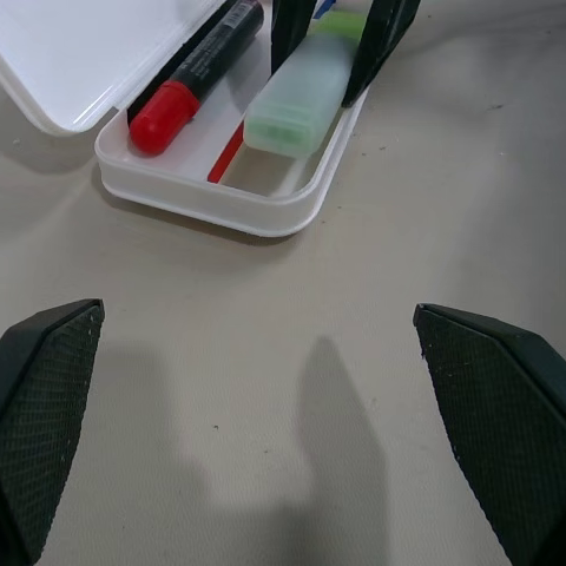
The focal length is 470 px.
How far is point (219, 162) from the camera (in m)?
0.180
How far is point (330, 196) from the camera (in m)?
0.173
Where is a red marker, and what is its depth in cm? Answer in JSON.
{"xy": [171, 109], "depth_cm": 18.6}
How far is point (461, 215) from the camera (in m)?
0.163
